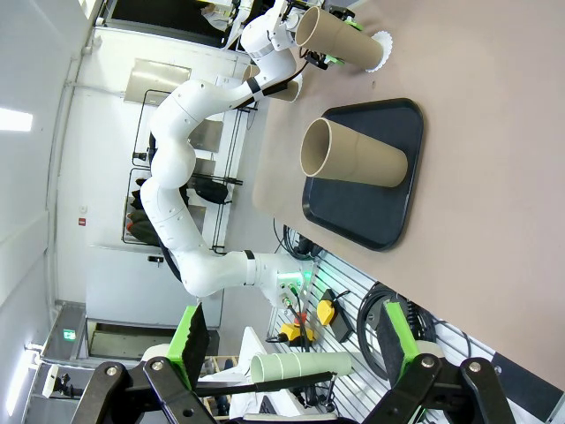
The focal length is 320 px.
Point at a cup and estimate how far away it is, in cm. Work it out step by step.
Position in the image: (353, 161)
Opposite edges: (345, 181), (363, 134)
Apparent size = sqrt((363 - 345)^2 + (181 - 134)^2) = 50 px
Actual size ≈ 7.4 cm
Depth = focal length * actual size / apparent size = 320 * 7.4 / 50 = 47.4 cm
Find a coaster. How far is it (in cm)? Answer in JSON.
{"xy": [387, 41], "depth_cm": 54.7}
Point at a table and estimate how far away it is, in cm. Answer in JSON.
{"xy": [494, 195], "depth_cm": 34.1}
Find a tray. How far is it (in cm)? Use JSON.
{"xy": [375, 222], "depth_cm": 54.8}
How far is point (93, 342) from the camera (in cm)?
422.6
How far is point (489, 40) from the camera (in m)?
0.336
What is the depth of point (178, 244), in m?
0.862
